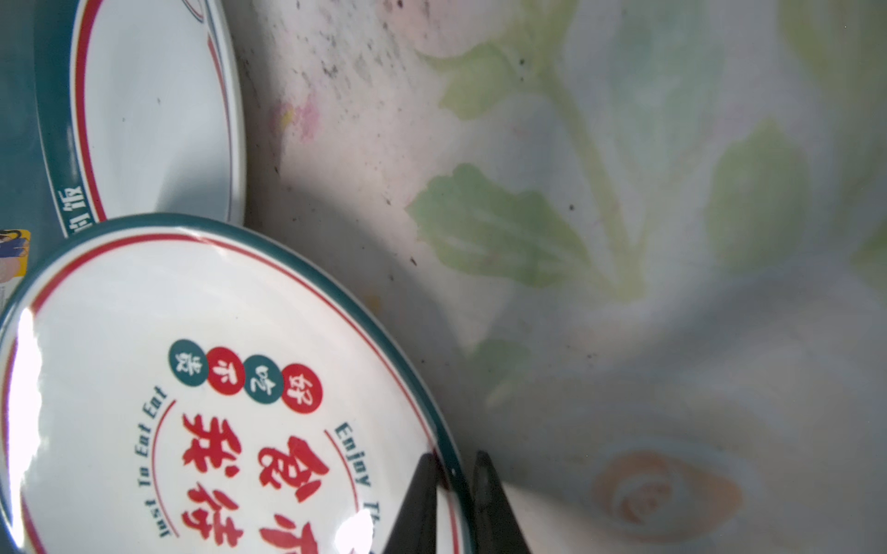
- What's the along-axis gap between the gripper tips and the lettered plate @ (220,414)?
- 1.0 in
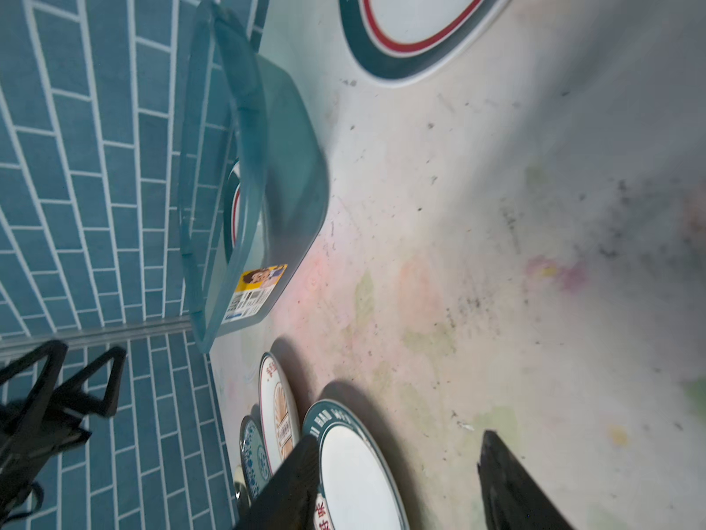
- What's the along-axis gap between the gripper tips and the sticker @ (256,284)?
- 8.6 in
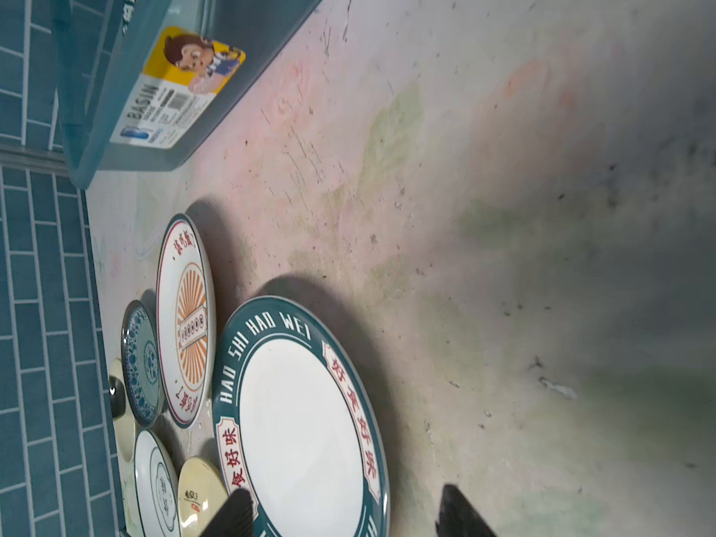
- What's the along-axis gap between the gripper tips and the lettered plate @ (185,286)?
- 9.7 in
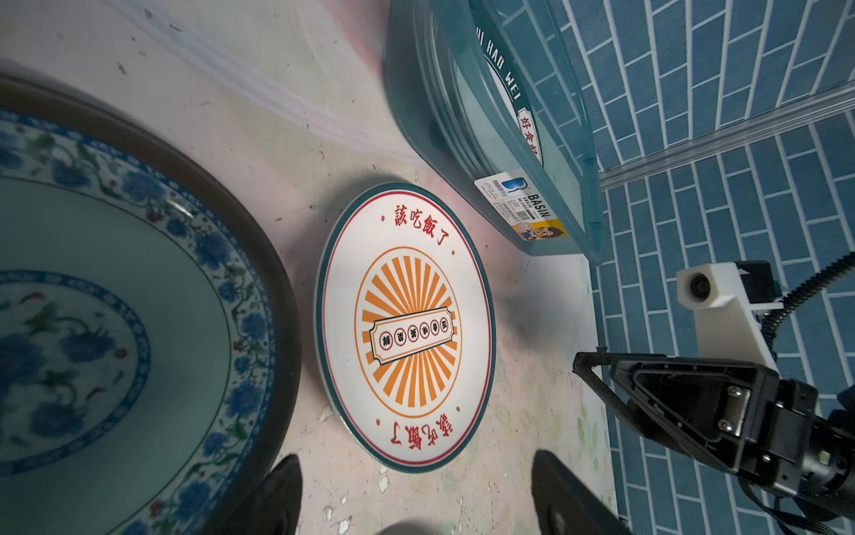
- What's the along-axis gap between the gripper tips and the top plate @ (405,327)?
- 4.5 in
